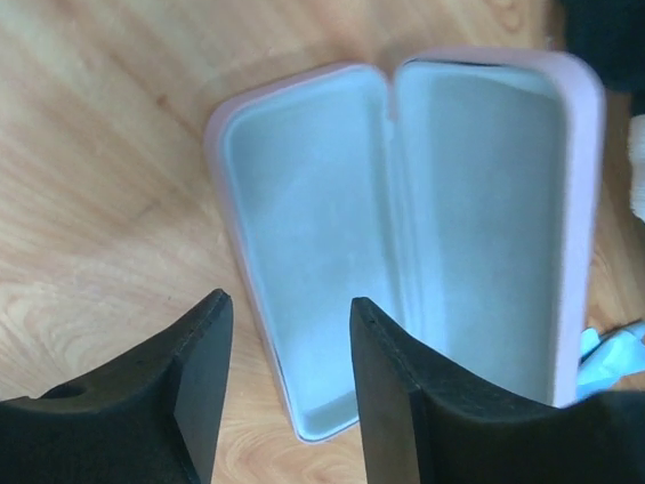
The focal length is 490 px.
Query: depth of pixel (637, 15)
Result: 7.2 inches
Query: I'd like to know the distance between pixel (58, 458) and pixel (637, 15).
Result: 8.7 inches
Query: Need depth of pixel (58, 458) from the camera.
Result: 1.8 inches
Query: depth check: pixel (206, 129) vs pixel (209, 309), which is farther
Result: Pixel (206, 129)
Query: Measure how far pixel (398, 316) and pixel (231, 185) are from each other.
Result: 4.2 inches
